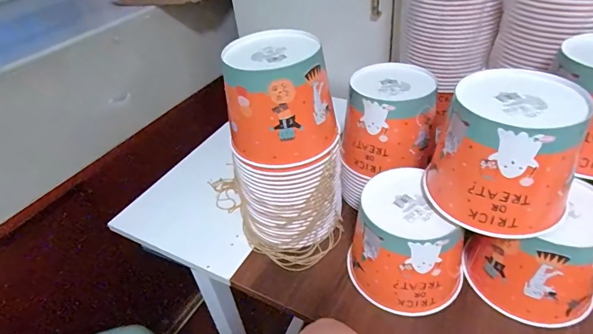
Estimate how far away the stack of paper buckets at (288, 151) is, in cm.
54.9
